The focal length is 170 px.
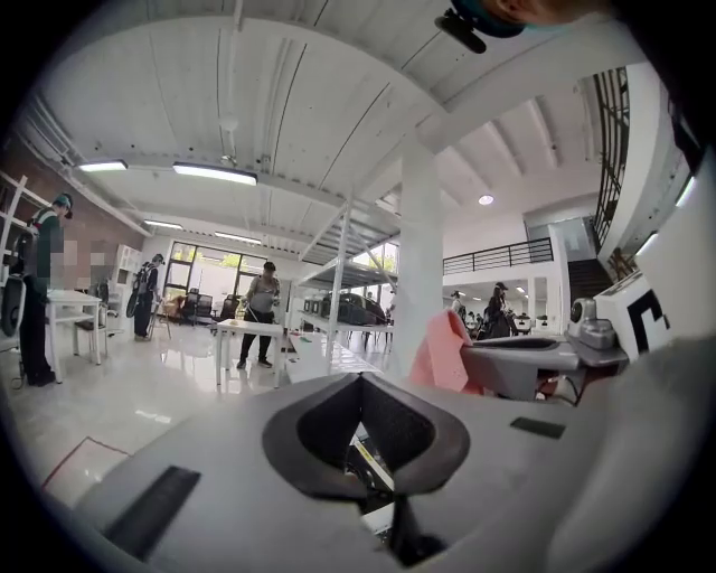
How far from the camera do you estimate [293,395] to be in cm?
7.2

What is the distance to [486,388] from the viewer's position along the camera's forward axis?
10.8 centimetres

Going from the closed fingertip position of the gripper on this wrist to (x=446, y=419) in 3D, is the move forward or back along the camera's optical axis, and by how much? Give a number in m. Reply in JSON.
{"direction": "back", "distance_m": 0.057}

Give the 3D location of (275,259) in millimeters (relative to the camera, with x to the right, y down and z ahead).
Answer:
(-2639, -913, 5119)

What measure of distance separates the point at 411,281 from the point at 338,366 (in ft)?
3.190

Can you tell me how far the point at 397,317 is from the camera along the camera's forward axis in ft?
3.721

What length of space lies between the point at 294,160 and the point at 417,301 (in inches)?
89.75

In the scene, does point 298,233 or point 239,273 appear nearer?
point 298,233

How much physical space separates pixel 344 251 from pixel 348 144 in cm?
151.8

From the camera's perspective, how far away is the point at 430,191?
1.160 m

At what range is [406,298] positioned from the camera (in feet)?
3.618

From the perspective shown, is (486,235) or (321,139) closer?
(321,139)

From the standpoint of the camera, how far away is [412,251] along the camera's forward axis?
113.0cm

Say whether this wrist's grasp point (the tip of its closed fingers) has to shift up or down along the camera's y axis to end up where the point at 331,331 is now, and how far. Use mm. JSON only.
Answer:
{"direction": "down", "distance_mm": 212}

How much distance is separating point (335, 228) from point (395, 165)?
0.989 meters

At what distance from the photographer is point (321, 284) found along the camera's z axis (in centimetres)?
218.3

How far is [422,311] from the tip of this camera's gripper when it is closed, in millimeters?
1011

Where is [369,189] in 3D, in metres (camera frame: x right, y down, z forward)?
(0.165, -1.287, 2.037)

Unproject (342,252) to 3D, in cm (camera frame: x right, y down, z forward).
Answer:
(-9.1, -22.1, 104.9)

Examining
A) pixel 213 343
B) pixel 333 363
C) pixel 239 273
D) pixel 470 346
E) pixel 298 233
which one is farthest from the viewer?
pixel 239 273

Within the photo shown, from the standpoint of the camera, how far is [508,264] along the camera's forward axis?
4.636 meters

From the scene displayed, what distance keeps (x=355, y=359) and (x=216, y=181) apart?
346.2 centimetres

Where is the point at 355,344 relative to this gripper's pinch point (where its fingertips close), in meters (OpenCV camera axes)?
(-0.062, 1.472, 4.260)

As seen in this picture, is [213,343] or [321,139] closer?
[321,139]

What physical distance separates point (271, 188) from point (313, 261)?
4.268 ft

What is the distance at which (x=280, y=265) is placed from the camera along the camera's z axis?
5.184 meters

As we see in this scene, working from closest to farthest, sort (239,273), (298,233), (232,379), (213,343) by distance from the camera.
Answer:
(232,379) < (213,343) < (298,233) < (239,273)
